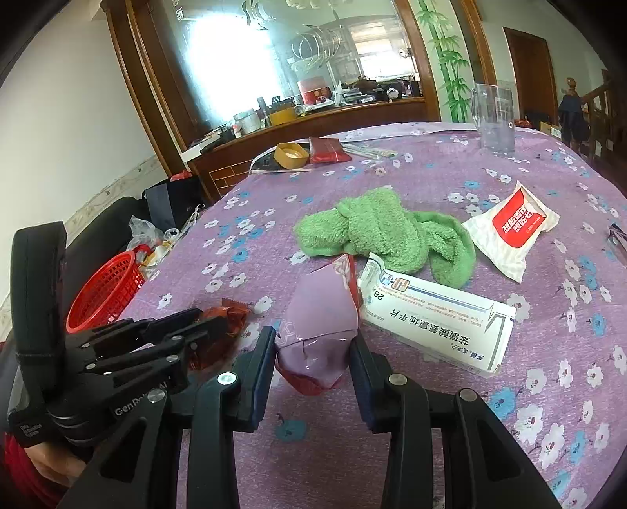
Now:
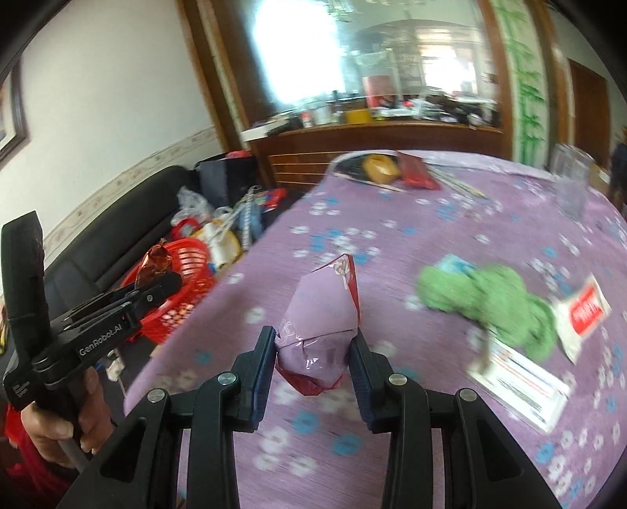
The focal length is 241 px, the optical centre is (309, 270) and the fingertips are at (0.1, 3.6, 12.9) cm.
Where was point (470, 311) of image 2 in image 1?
[348, 246]
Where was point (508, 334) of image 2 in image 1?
[396, 259]
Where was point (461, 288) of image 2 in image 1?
[327, 223]
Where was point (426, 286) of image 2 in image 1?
[301, 234]
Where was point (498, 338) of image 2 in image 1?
[385, 266]
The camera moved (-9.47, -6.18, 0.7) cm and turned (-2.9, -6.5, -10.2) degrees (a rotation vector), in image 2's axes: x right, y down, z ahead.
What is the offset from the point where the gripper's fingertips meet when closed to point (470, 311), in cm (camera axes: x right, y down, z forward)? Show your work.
Match in image 1: (348, 246)
Lens distortion: too large to triangulate
Estimated depth ≈ 19.3 cm
Right of the camera ≈ 15.6 cm
Down from the camera ≈ 3.9 cm
Offset = (right, down, depth) - fingertips = (15.6, 3.9, 19.3) - (0.1, 3.6, 12.9) = (15.5, 0.3, 6.4) cm
Would the fingertips close on that exact spot? no
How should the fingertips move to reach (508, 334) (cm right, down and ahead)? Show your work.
Match in image 1: (396, 259)
Lens distortion: too large to triangulate
Estimated depth ≈ 15.8 cm
Right of the camera ≈ 18.2 cm
Down from the camera ≈ 5.9 cm
Offset = (right, down, depth) - fingertips = (18.2, 5.9, 15.8) - (0.1, 3.6, 12.9) = (18.1, 2.3, 2.9) cm
Would the fingertips close on that exact spot? no
